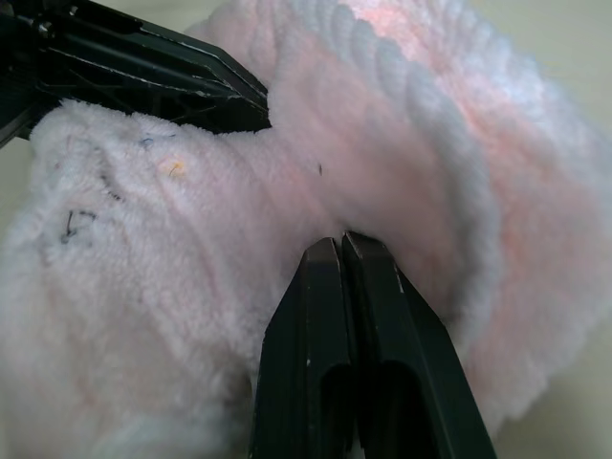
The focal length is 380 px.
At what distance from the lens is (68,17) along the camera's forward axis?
0.326 feet

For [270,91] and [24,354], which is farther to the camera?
[270,91]

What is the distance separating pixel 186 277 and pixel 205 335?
13mm

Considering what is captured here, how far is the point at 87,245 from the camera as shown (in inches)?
2.89

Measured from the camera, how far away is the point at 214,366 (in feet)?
0.224

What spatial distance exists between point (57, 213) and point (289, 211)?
49 mm

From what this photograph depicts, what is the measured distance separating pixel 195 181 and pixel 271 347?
0.047 metres

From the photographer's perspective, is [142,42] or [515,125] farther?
[142,42]

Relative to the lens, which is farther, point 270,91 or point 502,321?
point 270,91

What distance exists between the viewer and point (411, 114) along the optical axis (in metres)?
0.072

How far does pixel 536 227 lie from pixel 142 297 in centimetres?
7.3

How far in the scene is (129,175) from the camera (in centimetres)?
8.6

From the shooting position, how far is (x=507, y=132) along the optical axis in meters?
0.070

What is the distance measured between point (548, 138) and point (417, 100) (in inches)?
0.96

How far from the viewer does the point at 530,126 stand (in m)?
0.069

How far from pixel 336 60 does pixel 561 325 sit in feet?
0.224

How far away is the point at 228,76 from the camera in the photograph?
0.340 ft

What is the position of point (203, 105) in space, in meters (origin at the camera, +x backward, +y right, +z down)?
(-0.104, -0.027, -0.034)

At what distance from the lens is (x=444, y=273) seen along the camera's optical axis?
71 mm

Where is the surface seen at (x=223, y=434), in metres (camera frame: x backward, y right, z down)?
(-0.065, -0.014, 0.036)

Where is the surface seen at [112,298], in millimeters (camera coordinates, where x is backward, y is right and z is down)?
(-70, -35, 13)
